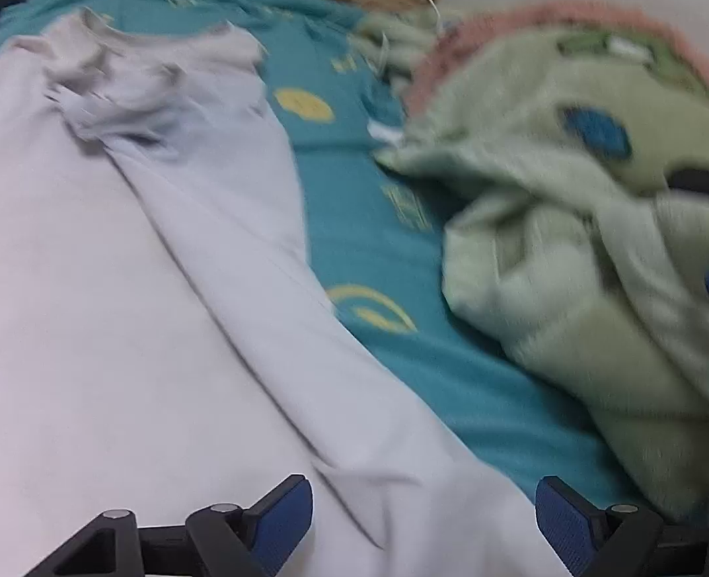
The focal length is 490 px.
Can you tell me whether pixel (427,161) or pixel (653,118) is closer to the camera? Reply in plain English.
Pretty sure it's pixel (653,118).

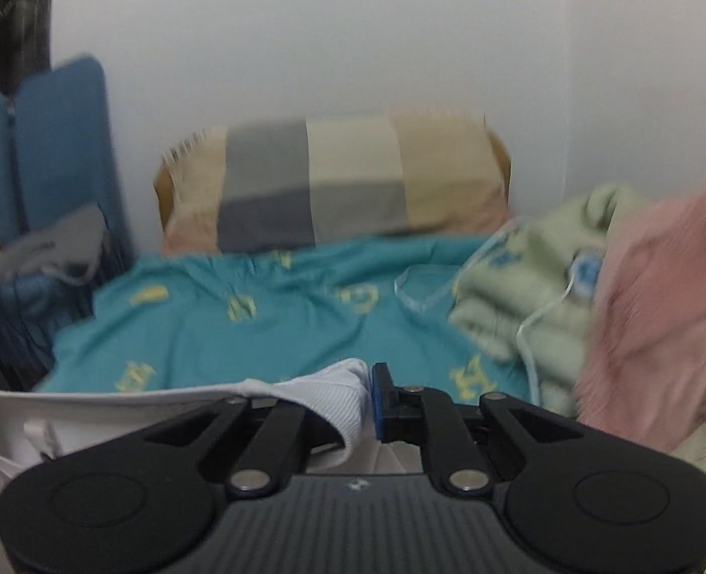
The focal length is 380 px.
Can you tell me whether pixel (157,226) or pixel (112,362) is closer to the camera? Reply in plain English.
Pretty sure it's pixel (112,362).

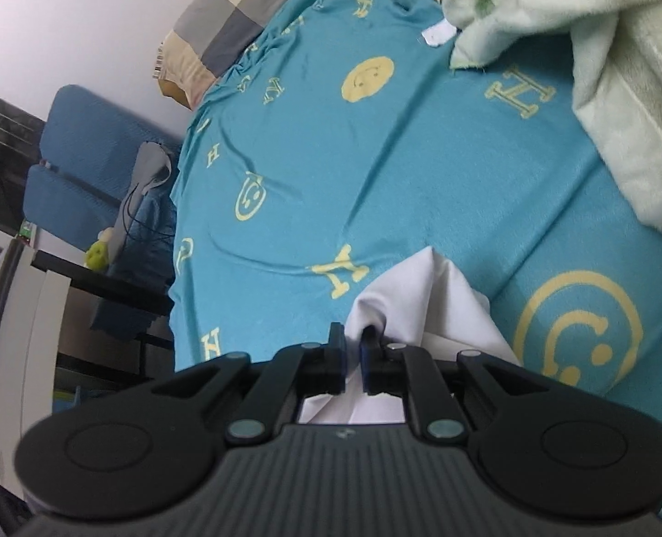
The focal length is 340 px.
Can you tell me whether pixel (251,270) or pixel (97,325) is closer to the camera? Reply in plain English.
Pretty sure it's pixel (251,270).

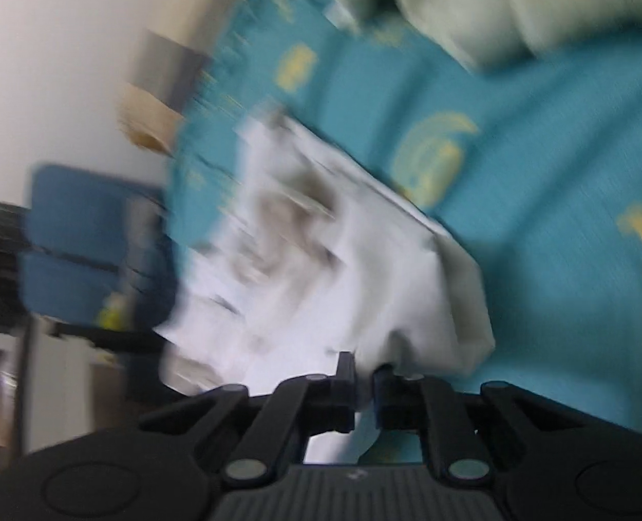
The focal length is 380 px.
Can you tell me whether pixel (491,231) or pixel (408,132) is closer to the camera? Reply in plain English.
Pretty sure it's pixel (491,231).

